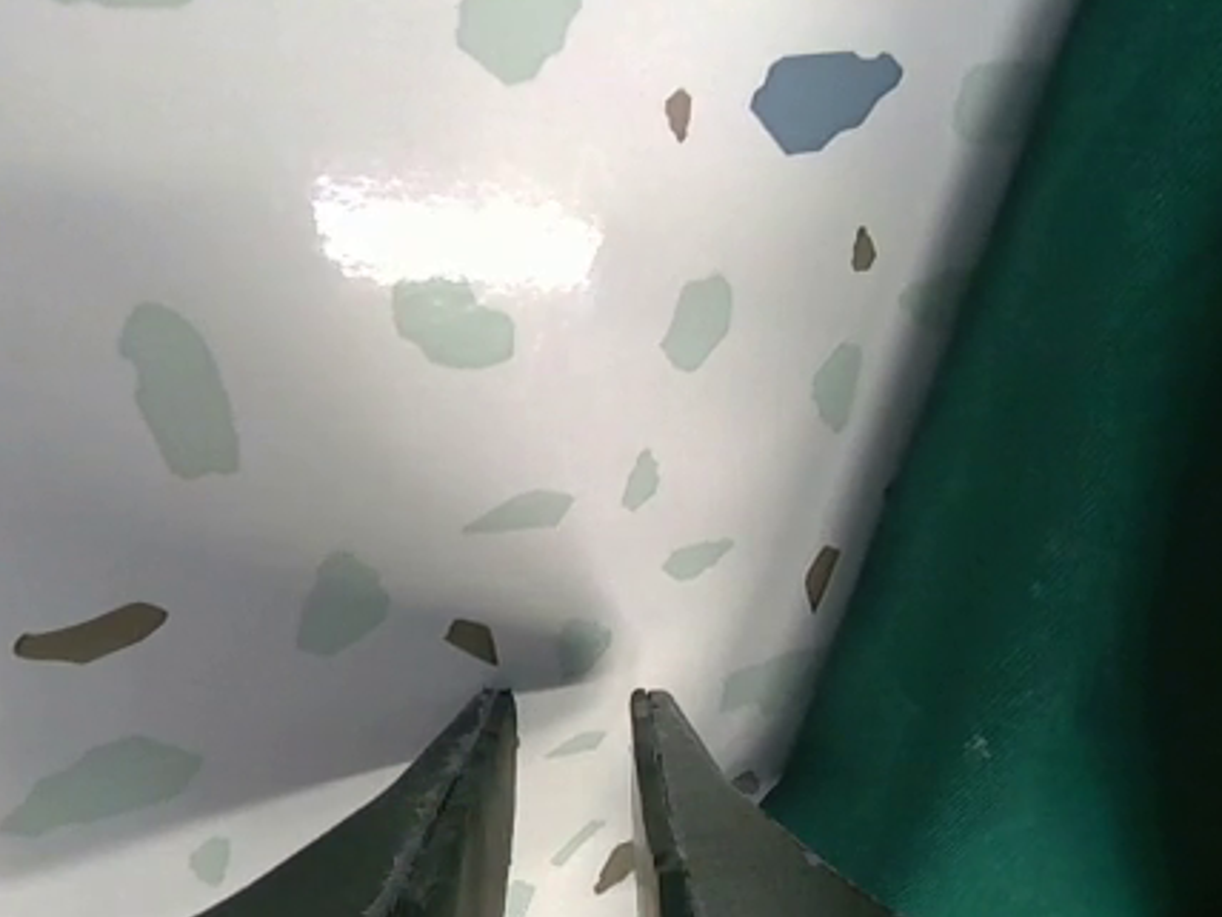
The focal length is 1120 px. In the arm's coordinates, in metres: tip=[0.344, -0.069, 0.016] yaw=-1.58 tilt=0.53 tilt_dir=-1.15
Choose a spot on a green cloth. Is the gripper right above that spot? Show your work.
Green cloth: pixel (1160, 669)
Where the gripper would land: (555, 677)
Gap right in the image: about 0.064 m
Gap up in the image: about 0.011 m
Image right, in the arm's axes = (cos(yaw), sin(yaw)) = (cos(-1.58), sin(-1.58)) = (-0.009, -1.000)
Image up, in the arm's axes = (-sin(yaw), cos(yaw)) = (1.000, -0.009)
Move = gap right * image right + gap up * image up = 0.064 * (-0.009, -1.000) + 0.011 * (1.000, -0.009) = (0.010, -0.064) m
Target = tip + move = (0.344, -0.069) + (0.010, -0.064) = (0.354, -0.133) m
Length of the move = sqrt(0.010^2 + (-0.064)^2) = 0.065 m
Lined up (within 0.02 m)? 0.065 >= 0.02, so no
